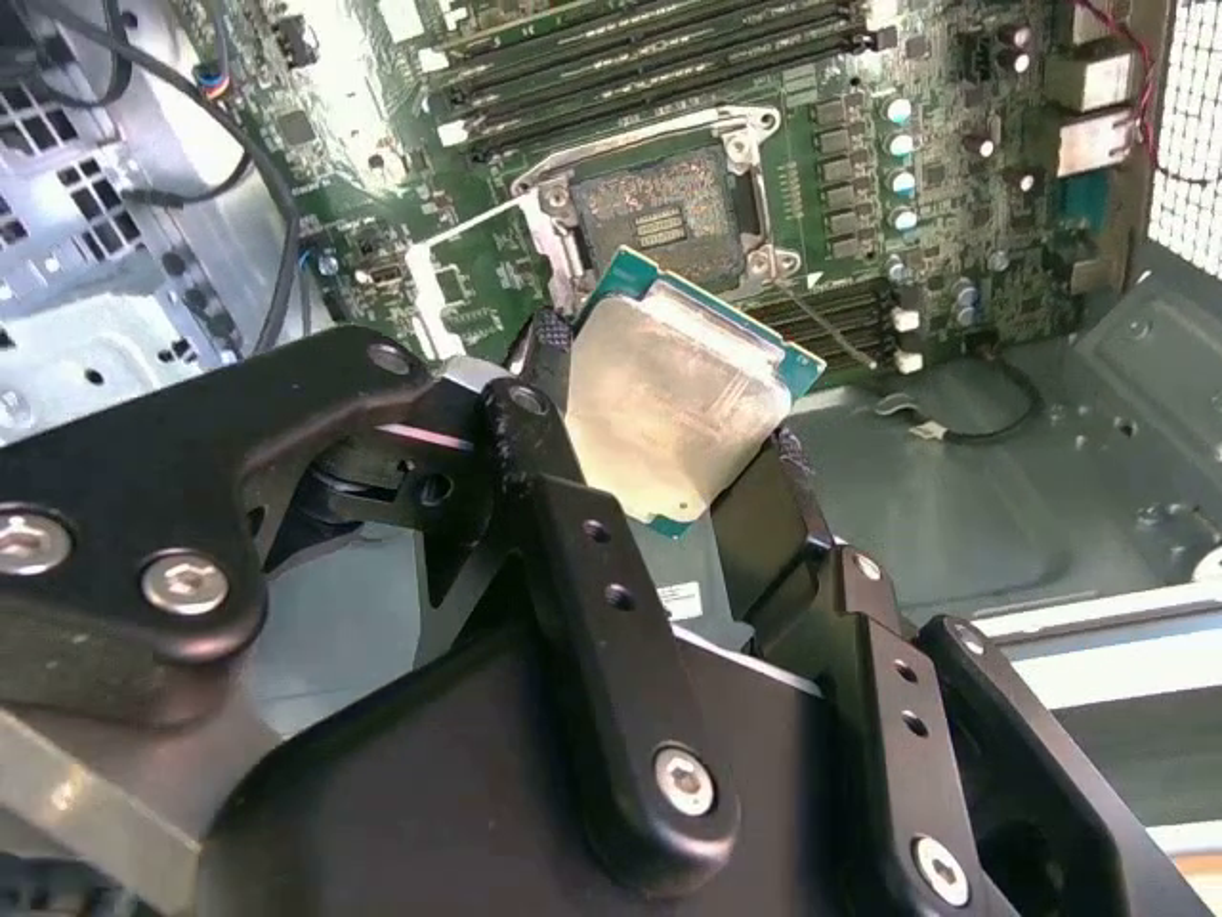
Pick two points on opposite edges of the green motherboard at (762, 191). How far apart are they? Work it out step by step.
True size ≈ 30.5 cm
Edges: (294, 191), (1106, 191)
Apparent size = 1106 - 294 = 812 px
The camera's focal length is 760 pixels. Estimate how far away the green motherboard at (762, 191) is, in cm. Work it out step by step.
Depth = focal length × true size / apparent size = 760 × 30.5 / 812 = 28.5 cm
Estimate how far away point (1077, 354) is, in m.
0.27
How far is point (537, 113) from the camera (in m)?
0.27
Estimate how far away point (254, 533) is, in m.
0.08
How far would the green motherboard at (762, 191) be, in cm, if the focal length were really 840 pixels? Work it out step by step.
Depth = focal length × true size / apparent size = 840 × 30.5 / 812 = 31.6 cm
